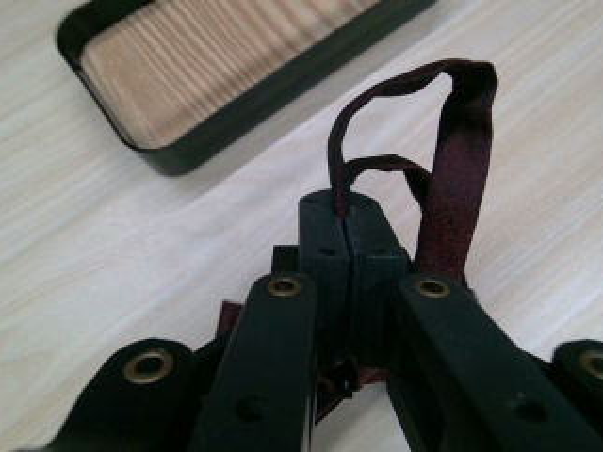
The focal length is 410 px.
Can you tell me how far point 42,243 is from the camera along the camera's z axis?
20.6 cm

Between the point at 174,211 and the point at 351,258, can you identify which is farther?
the point at 174,211

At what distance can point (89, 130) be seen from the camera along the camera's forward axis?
0.222m

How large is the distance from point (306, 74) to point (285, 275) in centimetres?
15.1

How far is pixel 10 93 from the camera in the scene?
9.16 inches

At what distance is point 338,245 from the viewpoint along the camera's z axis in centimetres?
9.1

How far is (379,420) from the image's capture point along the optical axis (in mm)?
173

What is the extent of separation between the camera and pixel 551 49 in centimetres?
21.7

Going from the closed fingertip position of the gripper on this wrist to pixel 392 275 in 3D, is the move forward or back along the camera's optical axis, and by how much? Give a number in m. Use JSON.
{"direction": "back", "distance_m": 0.026}

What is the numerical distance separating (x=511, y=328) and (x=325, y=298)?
13.2 cm

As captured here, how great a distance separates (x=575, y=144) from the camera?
0.202 m

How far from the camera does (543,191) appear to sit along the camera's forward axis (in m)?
0.196

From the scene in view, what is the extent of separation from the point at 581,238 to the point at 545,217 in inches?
0.72

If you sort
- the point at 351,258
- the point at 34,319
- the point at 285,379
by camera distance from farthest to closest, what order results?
the point at 34,319, the point at 351,258, the point at 285,379

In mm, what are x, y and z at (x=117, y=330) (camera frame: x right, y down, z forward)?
(-86, 49, 191)

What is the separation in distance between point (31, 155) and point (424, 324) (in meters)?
0.232

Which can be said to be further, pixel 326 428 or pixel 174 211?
pixel 174 211

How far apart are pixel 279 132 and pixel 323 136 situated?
0.075ft

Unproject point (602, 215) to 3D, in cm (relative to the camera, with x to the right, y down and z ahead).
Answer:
(14.3, -0.5, 19.1)

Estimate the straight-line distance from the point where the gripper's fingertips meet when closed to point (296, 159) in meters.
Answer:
0.105

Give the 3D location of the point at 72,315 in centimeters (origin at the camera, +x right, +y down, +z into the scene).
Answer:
(-10.9, 4.3, 19.4)

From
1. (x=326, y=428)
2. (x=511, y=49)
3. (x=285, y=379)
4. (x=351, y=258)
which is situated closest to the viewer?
(x=285, y=379)

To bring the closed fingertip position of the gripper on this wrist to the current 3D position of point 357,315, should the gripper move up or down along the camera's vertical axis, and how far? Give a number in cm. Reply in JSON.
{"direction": "down", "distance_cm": 1.7}

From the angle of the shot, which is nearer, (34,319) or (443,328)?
(443,328)

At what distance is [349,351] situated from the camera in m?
0.090

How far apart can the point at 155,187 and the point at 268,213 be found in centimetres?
6.1

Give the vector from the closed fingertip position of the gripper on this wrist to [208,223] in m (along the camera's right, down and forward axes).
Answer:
(-0.057, -0.003, 0.091)
